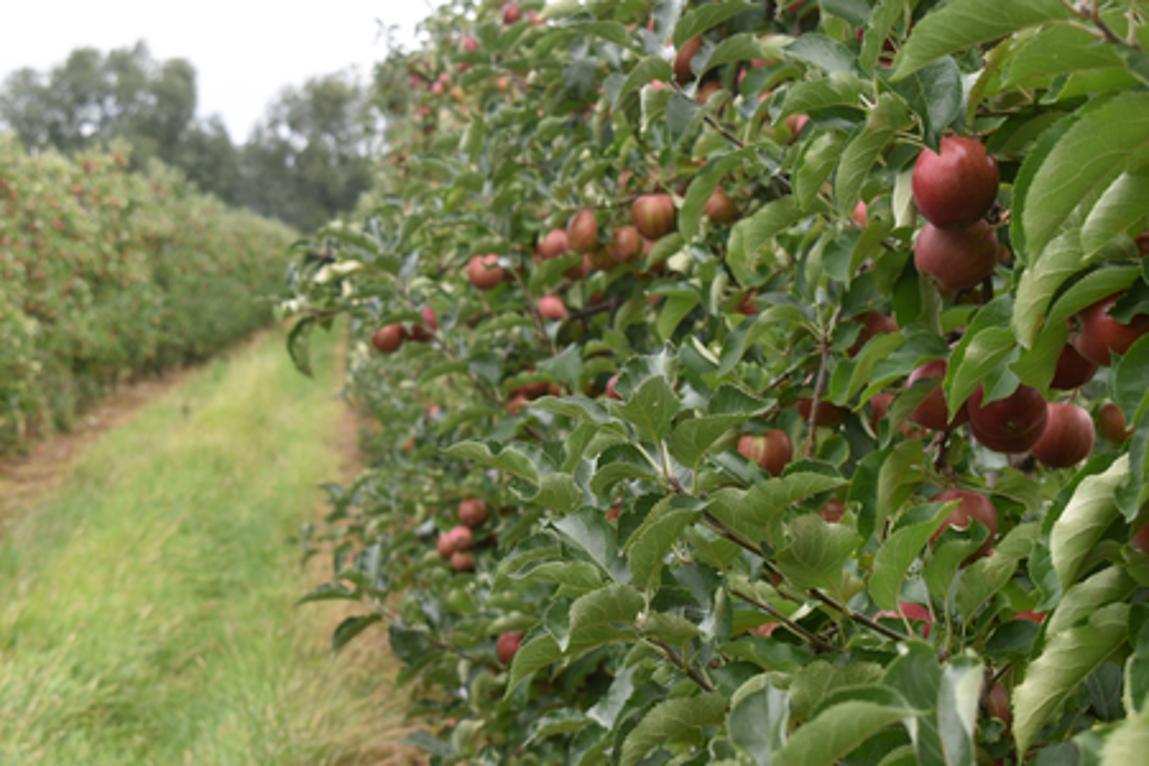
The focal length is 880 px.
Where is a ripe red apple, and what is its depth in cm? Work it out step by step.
Position in the image: (956, 256)
Edges: (915, 261), (997, 248)
Size in pixels = √((997 - 915)² + (261 - 248)²) = 83 px
Physical size ≈ 6.6 cm
Depth = focal length × physical size / size in pixels = 880 × 6.6 / 83 = 70.0 cm
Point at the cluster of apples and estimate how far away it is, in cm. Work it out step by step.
Position in the image: (463, 534)
Edges: (453, 568), (476, 499)
Size in pixels = √((476 - 453)² + (568 - 499)²) = 73 px
Physical size ≈ 14.9 cm
Depth = focal length × physical size / size in pixels = 880 × 14.9 / 73 = 179.6 cm
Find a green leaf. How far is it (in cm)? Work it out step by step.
Position in the image: (1066, 670)
Edges: (1014, 736), (1124, 603)
Size in pixels = √((1124 - 1014)² + (736 - 603)²) = 173 px
Physical size ≈ 10.6 cm
Depth = focal length × physical size / size in pixels = 880 × 10.6 / 173 = 53.9 cm
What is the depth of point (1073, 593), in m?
0.554
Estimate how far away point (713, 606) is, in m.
0.718
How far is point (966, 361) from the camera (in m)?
0.607
